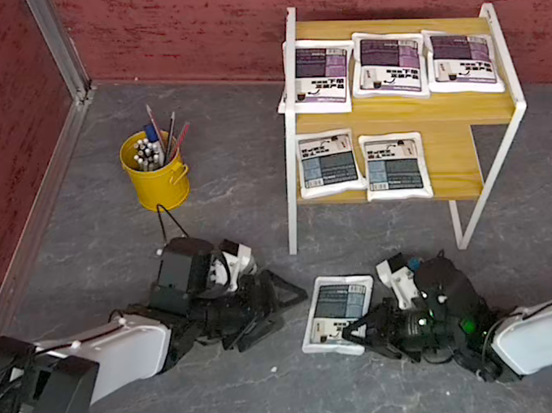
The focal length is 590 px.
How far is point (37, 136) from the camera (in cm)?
112.5
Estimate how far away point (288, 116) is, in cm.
71.5
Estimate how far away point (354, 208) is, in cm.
103.8
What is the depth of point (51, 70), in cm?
118.5
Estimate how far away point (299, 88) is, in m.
0.743
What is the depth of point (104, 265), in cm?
96.4
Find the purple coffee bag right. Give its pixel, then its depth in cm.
(323, 66), 77.0 cm
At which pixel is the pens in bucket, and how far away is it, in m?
(157, 148), 1.000 m
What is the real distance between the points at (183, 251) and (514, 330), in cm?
40.0
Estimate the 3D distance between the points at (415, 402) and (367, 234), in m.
0.281
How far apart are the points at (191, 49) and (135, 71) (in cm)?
14.5
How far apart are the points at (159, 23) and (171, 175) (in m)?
0.345
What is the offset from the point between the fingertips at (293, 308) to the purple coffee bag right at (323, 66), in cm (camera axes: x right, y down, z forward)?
4.7, -34.7, -10.7
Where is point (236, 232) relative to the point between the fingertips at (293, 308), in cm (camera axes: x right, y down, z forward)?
-10.8, -9.2, 13.9
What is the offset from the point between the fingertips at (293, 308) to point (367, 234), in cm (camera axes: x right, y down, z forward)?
11.9, -8.9, 13.7
